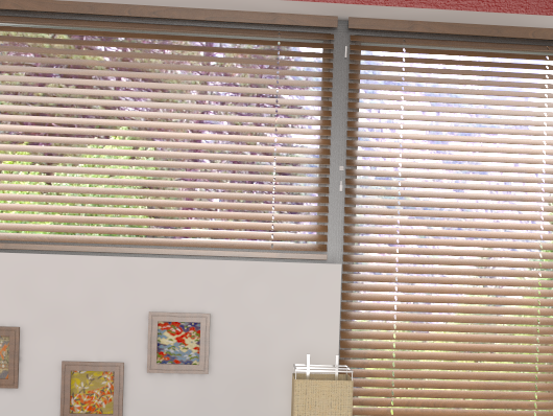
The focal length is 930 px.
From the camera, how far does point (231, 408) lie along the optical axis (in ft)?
10.0

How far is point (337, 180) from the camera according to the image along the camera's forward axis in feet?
11.2

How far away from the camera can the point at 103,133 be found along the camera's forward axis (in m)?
3.39

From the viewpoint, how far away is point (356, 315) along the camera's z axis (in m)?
3.37

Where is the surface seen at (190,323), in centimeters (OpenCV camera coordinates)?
(-28, 38, 307)

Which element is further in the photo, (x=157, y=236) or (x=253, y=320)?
(x=157, y=236)

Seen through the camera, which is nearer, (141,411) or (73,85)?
(141,411)

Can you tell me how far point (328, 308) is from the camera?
10.1ft

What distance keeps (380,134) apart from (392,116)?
0.26 feet

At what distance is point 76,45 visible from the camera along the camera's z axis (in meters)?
3.47

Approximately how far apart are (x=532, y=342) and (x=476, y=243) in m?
0.42

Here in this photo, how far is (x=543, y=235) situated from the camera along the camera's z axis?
340 cm

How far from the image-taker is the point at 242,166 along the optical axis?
3.40 metres

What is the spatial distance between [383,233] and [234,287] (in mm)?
629

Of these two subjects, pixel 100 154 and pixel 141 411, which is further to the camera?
pixel 100 154

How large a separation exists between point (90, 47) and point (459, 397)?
6.10 feet

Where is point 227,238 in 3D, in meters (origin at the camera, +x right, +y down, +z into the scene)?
(-0.18, 0.11, 3.43)

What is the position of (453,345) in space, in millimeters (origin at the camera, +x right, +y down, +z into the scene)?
(655, 507, 3369)

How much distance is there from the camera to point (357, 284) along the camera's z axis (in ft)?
11.1

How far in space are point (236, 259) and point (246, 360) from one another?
46cm

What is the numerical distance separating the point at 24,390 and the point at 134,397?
0.35m
